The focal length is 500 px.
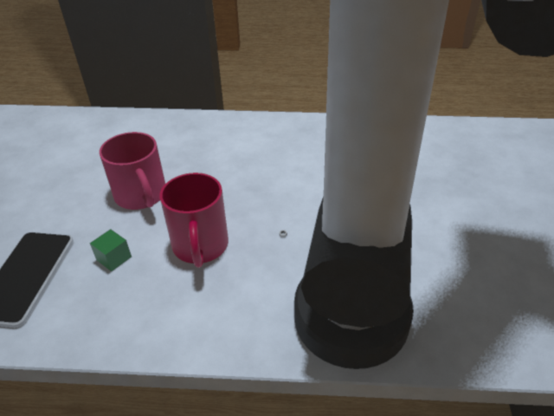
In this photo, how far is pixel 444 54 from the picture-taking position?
2707 millimetres

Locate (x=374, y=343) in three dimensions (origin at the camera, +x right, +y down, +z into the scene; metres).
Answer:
(0.100, 0.139, 0.508)

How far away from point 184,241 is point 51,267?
172 millimetres

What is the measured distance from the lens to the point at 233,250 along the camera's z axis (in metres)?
0.66

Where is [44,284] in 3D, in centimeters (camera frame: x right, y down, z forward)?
(-28.0, 9.3, 61.2)

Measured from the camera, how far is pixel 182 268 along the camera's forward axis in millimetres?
635

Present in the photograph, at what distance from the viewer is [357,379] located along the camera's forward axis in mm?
518

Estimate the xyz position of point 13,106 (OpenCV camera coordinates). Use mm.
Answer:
(-483, -187, 932)

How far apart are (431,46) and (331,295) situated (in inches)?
9.49

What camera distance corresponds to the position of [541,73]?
253.2cm

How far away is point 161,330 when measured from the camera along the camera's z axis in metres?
0.57

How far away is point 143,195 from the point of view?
70.3cm

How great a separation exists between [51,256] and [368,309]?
1.359 ft

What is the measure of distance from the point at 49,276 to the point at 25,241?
7.8cm

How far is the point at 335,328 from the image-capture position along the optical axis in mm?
523

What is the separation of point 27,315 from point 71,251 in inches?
4.12

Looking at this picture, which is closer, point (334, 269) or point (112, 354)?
point (334, 269)

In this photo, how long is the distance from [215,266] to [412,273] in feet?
0.81

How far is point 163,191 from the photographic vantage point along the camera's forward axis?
24.02 inches
